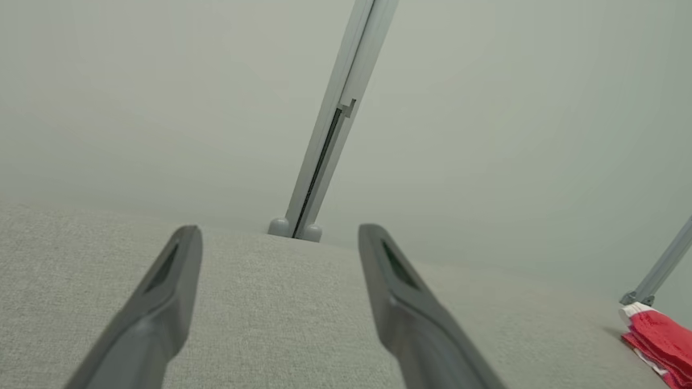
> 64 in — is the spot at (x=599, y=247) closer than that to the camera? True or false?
true
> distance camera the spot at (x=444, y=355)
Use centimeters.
around 6.9 cm
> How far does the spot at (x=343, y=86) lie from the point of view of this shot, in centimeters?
around 71.8 cm
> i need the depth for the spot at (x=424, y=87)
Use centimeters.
around 76.2 cm
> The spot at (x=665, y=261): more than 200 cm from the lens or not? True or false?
false
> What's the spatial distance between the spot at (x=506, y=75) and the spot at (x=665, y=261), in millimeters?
around 802 mm
